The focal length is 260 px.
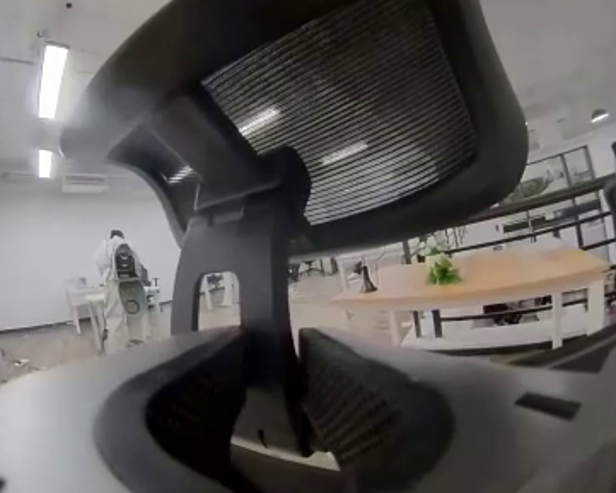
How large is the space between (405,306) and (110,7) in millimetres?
3035

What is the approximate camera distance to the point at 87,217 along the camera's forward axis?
3936 mm

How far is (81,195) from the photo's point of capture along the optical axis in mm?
3816

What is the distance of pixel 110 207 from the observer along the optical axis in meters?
4.308

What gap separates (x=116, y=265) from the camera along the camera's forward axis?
214.8cm

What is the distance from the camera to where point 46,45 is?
88.1 cm

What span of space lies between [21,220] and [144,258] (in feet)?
8.543

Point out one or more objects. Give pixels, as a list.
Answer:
- post [272, 287]

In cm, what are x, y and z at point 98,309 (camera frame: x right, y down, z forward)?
(-237.2, 83.4, 237.8)

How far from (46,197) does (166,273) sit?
3.011 meters

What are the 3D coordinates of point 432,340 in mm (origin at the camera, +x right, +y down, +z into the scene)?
(968, 735, 1941)

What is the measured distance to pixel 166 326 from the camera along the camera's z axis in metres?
3.610

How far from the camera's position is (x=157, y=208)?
16.903 ft

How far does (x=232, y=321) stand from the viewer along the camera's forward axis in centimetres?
368.8
